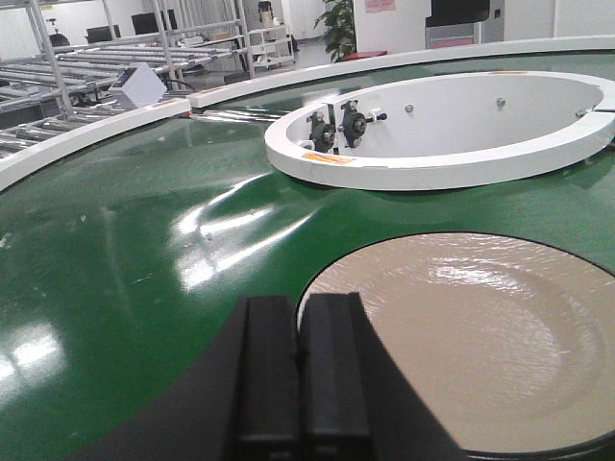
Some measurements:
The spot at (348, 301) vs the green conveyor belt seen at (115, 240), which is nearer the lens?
spot at (348, 301)
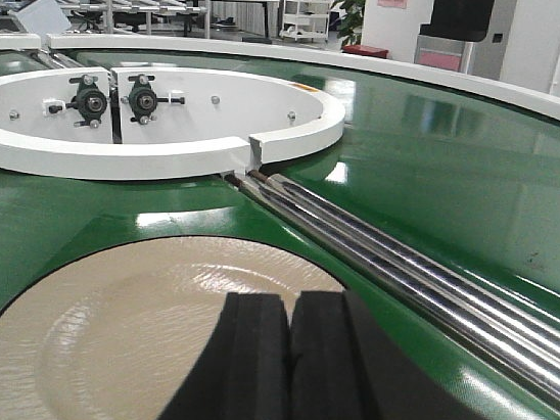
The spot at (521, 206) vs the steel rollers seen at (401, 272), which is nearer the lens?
steel rollers seen at (401, 272)
